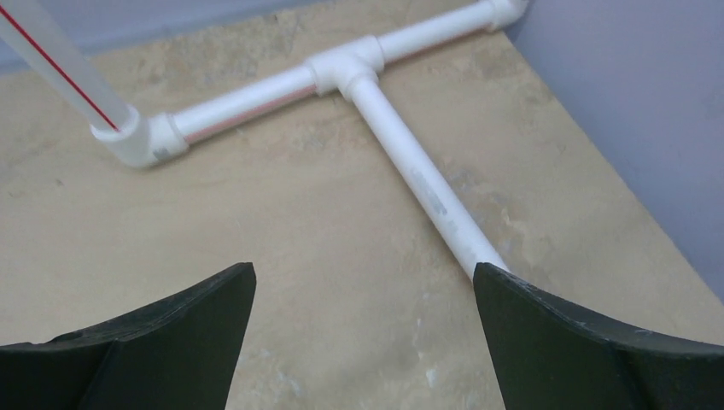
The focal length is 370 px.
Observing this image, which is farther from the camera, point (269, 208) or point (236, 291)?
point (269, 208)

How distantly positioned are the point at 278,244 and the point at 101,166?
0.543 ft

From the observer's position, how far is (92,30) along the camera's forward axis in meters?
0.374

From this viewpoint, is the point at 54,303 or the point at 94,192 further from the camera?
the point at 94,192

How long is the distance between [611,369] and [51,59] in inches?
10.88

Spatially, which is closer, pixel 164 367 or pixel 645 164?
pixel 164 367

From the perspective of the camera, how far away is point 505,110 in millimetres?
333

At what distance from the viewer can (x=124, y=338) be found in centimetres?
6.8

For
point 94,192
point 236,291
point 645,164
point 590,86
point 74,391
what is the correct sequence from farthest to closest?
point 590,86 → point 645,164 → point 94,192 → point 236,291 → point 74,391

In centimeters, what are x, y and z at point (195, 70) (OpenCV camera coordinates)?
(-16.4, -13.2, 34.8)

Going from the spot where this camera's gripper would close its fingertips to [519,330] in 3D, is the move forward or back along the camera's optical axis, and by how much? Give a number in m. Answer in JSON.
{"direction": "back", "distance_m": 0.050}

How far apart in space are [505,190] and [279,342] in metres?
0.204

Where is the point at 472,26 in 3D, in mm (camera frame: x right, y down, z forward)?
(101, -179, 358)

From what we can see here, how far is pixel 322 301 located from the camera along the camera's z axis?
0.254 m

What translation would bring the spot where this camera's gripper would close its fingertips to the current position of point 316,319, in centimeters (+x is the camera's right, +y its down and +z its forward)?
(-3.3, 4.7, 10.1)

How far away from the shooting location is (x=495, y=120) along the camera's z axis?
328 millimetres

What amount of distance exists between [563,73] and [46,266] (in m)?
0.463

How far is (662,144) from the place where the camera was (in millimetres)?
292

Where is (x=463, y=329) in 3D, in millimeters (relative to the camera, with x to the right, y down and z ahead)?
(63, 80, 248)

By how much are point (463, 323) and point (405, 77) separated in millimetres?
225

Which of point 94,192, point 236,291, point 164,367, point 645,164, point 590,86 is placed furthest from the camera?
point 590,86

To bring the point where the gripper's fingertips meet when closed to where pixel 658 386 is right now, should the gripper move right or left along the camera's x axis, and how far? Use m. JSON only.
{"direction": "right", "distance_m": 0.043}

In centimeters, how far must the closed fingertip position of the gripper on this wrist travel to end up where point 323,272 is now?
12.1

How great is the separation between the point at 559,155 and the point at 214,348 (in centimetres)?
30.5

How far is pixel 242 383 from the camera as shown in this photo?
0.758 feet

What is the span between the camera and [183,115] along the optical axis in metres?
0.286

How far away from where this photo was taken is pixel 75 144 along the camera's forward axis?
1.006 feet
